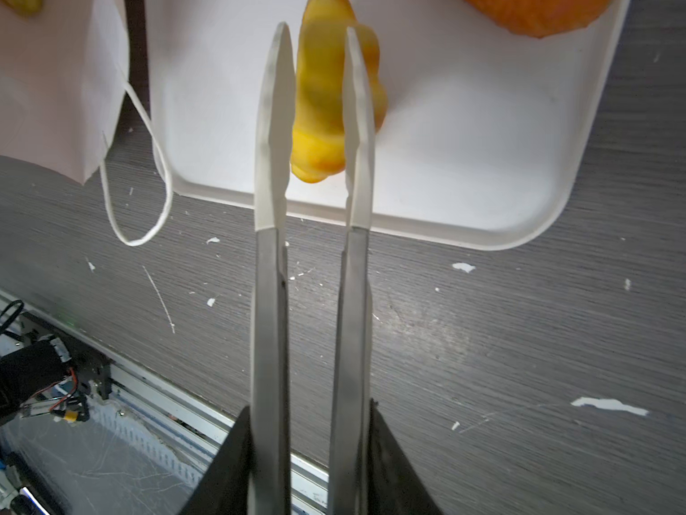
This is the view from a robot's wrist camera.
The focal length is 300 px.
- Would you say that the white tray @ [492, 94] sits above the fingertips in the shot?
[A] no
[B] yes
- B
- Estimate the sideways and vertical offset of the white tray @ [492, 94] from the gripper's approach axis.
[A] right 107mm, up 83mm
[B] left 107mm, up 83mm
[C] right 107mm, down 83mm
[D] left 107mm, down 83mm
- A
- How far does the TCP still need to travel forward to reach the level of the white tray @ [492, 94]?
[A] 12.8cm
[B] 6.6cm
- A
